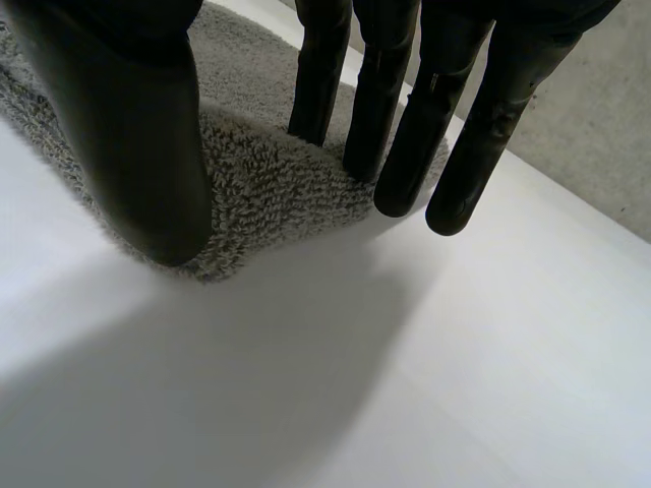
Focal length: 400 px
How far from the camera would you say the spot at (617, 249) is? Judging by eye, the spot at (617, 249) is 18.0 inches from the camera.
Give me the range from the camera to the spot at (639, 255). In this image, the depth of the spot at (639, 255) is roughly 18.7 inches.
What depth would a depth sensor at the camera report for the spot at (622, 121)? In this image, the depth of the spot at (622, 121) is roughly 20.3 inches.
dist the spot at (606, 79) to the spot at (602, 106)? The direct distance between the spot at (606, 79) and the spot at (602, 106) works out to 1.3 inches.
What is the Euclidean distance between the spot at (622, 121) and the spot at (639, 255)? From the spot at (622, 121) to the spot at (639, 255) it is 7.0 inches.
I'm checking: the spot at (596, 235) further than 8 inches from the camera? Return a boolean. true
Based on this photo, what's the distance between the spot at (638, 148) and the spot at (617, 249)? The spot at (638, 148) and the spot at (617, 249) are 6.2 inches apart.
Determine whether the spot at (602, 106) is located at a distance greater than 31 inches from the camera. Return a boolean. false
